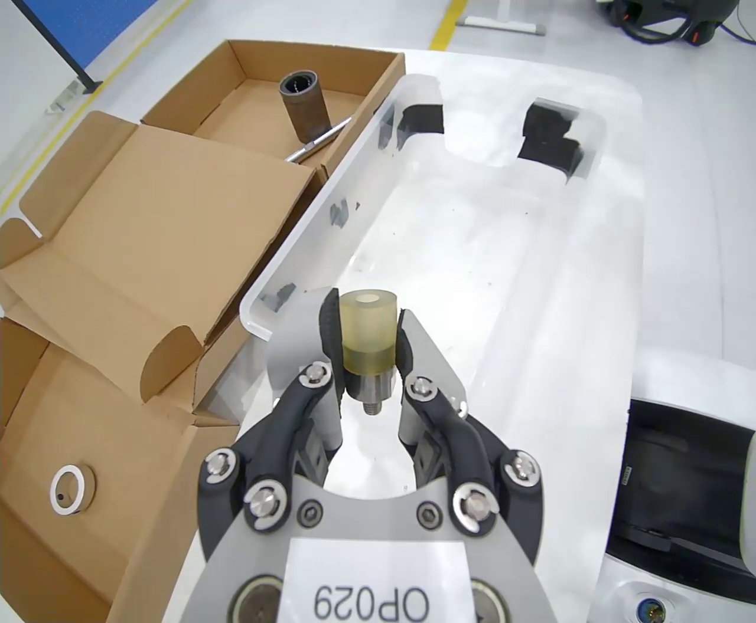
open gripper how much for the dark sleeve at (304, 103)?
Just about 5 centimetres.
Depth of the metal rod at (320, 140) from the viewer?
Maybe 38 centimetres.
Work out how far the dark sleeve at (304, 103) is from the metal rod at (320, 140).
Roughly 5 centimetres in a straight line.
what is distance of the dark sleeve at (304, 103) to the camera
Estimated at 35 centimetres.
